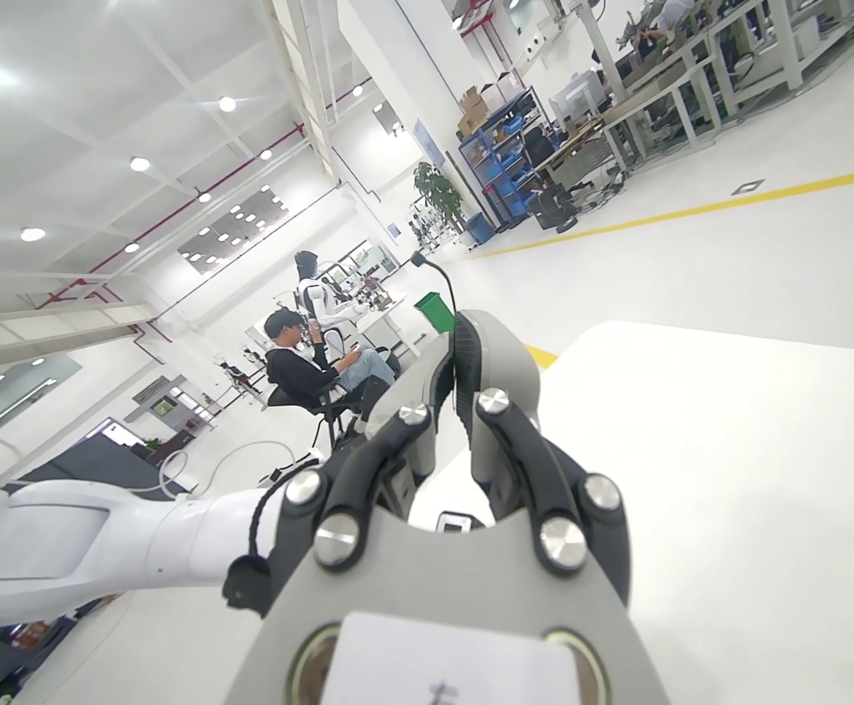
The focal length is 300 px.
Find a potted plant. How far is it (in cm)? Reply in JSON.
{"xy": [431, 182], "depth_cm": 529.9}
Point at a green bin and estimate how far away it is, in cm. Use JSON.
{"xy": [434, 309], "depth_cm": 274.7}
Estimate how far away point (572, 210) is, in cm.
346.5
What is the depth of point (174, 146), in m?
4.754
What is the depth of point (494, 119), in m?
4.208
